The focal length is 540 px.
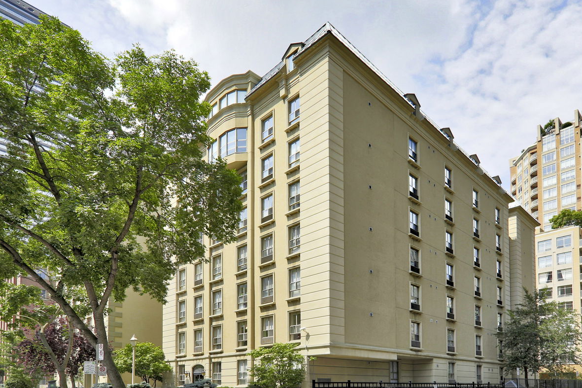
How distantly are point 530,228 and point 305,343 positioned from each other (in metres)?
41.0

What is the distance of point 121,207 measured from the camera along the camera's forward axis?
27.1 meters

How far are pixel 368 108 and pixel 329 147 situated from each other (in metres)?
5.86

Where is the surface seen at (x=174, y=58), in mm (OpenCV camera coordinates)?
(-5400, -6302, 25359)

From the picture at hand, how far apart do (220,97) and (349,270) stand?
59.7 ft

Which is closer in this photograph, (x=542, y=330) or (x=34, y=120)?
(x=34, y=120)

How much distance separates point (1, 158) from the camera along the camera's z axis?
72.3 feet

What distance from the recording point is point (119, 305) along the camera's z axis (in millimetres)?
51806

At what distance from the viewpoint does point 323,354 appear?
28.2 meters

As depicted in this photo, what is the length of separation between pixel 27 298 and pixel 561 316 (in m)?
41.5

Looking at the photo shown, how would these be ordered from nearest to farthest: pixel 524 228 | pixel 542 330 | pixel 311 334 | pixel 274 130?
pixel 311 334 → pixel 274 130 → pixel 542 330 → pixel 524 228

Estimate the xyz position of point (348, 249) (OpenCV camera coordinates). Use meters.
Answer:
(3.30, 3.14, 30.33)

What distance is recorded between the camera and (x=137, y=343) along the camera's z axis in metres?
44.4

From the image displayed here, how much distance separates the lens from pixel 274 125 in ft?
117

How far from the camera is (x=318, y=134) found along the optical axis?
31.1 m

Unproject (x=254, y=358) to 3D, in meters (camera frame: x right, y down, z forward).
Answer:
(-2.09, 9.40, 30.86)

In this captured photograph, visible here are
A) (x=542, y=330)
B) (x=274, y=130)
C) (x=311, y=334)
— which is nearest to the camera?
(x=311, y=334)

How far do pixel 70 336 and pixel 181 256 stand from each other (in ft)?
49.4

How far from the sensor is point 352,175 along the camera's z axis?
31.8 metres

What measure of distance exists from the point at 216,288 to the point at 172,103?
58.0 ft

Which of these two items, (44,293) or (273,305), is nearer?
(273,305)

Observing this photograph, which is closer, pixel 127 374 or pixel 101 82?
pixel 101 82

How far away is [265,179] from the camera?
35.8 metres
